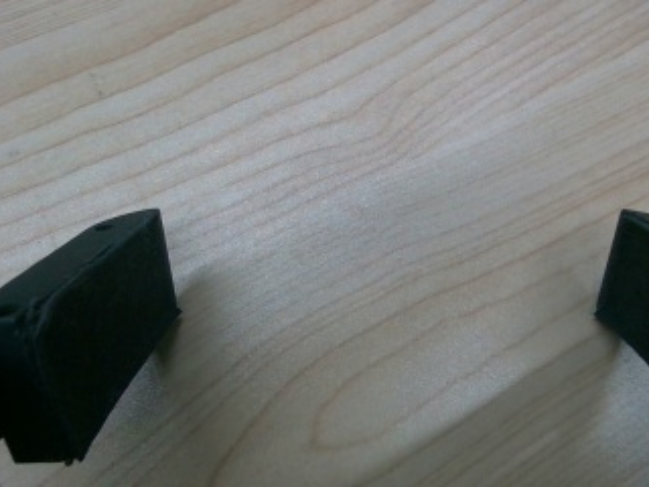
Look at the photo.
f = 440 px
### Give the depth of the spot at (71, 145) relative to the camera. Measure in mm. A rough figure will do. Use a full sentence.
The distance between the camera and the spot at (71, 145) comes out to 120 millimetres.

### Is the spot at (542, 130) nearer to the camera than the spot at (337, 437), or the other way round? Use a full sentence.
The nearer to the camera, of the spot at (337, 437) and the spot at (542, 130), is the spot at (337, 437).

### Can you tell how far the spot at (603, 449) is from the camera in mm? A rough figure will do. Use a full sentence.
Along the camera's viewing axis, the spot at (603, 449) is 88 millimetres out.

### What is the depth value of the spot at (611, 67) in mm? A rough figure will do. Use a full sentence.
Relative to the camera, the spot at (611, 67) sits at a depth of 124 millimetres.

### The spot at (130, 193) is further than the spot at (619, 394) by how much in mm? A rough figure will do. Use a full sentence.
The range offset of the spot at (130, 193) beyond the spot at (619, 394) is 23 millimetres.

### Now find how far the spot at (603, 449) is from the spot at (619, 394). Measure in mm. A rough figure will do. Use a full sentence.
The spot at (603, 449) lies at a distance from the spot at (619, 394) of about 13 millimetres.

